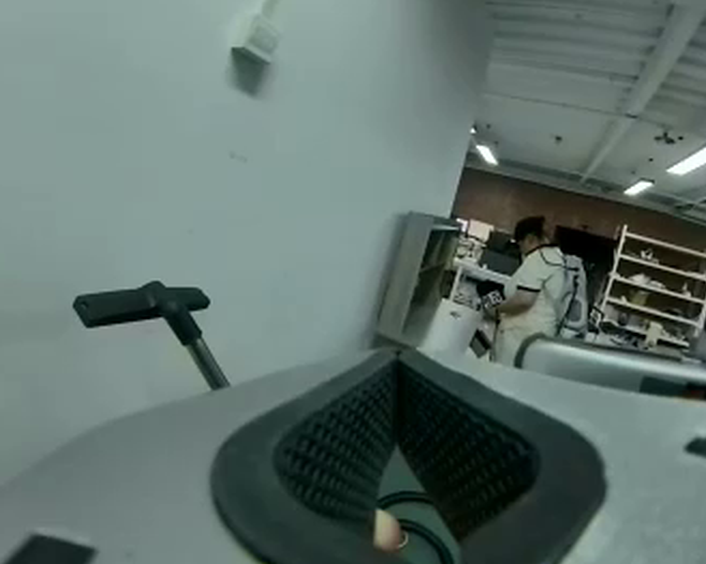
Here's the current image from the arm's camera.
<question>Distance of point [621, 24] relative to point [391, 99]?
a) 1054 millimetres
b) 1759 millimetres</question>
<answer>b</answer>
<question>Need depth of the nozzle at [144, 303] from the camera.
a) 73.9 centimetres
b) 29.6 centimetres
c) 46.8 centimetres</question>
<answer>c</answer>
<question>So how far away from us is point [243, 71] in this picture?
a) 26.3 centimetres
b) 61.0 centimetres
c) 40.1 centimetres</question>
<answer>b</answer>
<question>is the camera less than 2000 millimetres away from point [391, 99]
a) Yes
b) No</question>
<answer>a</answer>
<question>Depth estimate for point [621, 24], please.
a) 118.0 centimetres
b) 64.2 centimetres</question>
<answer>a</answer>
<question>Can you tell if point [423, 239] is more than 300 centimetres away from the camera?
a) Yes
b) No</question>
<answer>b</answer>
